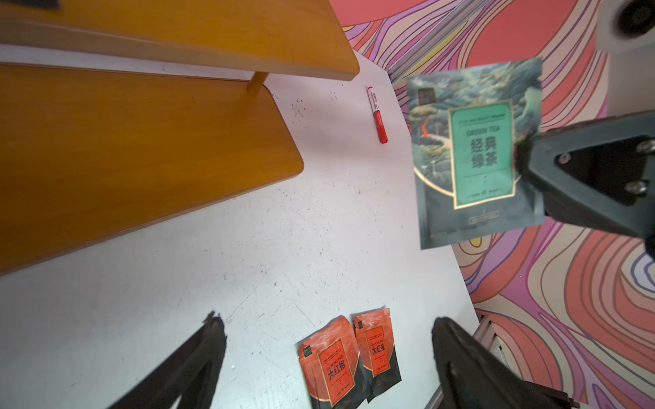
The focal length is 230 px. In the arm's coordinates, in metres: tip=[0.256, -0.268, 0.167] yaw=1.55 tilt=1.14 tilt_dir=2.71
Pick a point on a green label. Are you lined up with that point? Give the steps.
Green label: at (481, 125)
Going straight down, the gripper lands at: (211, 335)
Gap right in the picture ≈ 0.046 m
Gap up in the picture ≈ 0.089 m
Picture right, in the arm's axes = (cos(yaw), sin(yaw)) = (cos(1.55), sin(1.55)) = (0.021, 1.000)
Picture up, in the arm's axes = (-sin(yaw), cos(yaw)) = (-1.000, 0.021)
Move = gap right × picture right + gap up × picture up = 0.046 × (0.021, 1.000) + 0.089 × (-1.000, 0.021) = (-0.088, 0.048) m
Goal = tip + move = (0.256, -0.268) + (-0.088, 0.048) = (0.168, -0.220) m
Length of the move = √((-0.088)² + 0.048²) = 0.100 m
Lined up (within 0.02 m)? 0.100 ≥ 0.02, so no
